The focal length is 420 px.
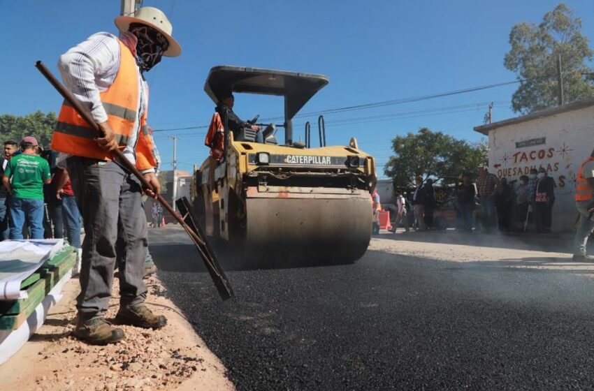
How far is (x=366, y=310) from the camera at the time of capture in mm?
3008

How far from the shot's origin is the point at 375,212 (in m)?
13.3

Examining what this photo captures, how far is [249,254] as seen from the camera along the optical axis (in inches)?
177

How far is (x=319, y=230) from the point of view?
183 inches

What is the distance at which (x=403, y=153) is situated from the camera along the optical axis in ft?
99.1

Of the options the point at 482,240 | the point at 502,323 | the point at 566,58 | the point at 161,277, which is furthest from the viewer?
the point at 566,58

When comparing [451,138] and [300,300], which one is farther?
[451,138]

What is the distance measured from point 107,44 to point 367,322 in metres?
2.24

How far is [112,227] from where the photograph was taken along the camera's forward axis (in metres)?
2.22

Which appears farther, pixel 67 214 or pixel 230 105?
pixel 230 105

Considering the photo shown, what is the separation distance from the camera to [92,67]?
2154 millimetres

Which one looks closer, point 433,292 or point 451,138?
point 433,292

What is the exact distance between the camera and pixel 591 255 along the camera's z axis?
20.6 feet

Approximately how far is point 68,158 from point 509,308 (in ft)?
9.90

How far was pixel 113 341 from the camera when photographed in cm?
214

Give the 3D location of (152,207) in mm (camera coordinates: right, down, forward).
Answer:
(-8471, 718, 24703)

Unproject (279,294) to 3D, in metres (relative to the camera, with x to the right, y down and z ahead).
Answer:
(-0.15, 0.83, 3.53)

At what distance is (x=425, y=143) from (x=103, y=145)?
30006 mm

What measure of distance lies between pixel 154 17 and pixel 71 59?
644 mm

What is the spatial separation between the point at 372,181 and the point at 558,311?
249cm

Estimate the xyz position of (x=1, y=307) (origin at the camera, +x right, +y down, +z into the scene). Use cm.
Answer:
(-127, 48, 180)

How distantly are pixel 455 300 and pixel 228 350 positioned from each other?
73.8 inches

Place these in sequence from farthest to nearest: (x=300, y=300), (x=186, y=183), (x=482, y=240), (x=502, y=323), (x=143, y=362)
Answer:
(x=186, y=183) > (x=482, y=240) > (x=300, y=300) > (x=502, y=323) > (x=143, y=362)
